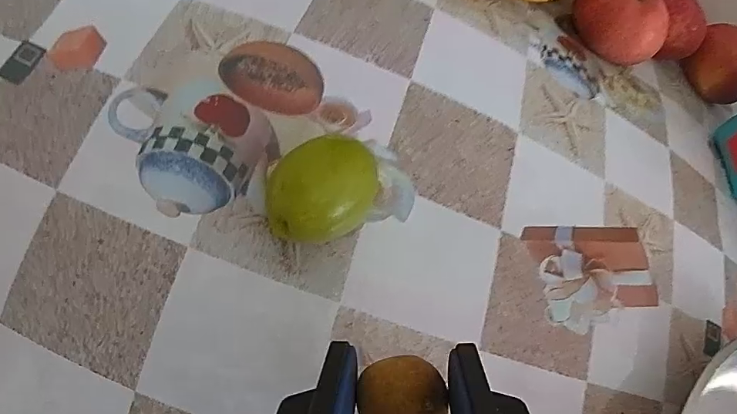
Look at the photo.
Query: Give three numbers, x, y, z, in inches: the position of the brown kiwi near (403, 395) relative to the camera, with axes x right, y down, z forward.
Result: (0.1, 1.5, 4.2)
